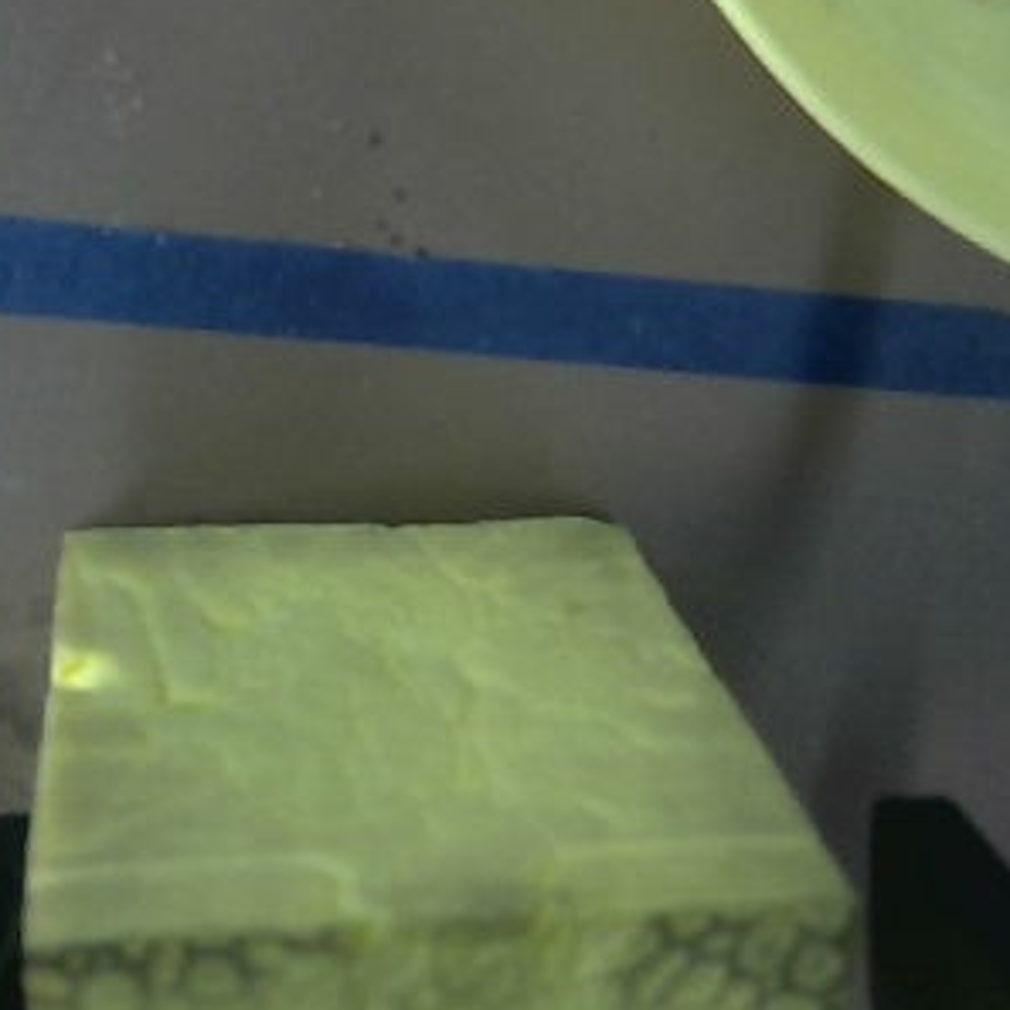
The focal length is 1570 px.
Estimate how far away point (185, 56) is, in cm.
15.3
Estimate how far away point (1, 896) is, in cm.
13.1
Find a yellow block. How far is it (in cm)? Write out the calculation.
Location: (402, 790)
Edges: (35, 805), (797, 805)
Apparent size = 797 - 35 = 762 px
Actual size ~ 5.9 cm
Distance = focal length * actual size / apparent size = 1570 * 5.9 / 762 = 12.2 cm
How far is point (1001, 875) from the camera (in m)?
0.131
